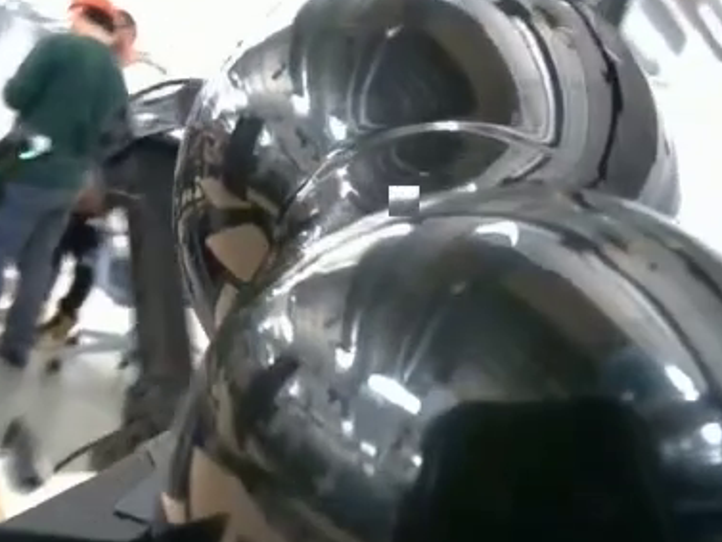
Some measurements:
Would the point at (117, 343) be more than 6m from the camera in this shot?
no
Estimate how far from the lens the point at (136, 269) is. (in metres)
0.54m
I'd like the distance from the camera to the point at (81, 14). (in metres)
2.57m
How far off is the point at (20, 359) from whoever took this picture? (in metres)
2.72m
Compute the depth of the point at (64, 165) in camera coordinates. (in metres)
2.48m
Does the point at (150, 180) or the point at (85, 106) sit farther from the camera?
the point at (85, 106)
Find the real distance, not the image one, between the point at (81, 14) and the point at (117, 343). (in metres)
1.52m
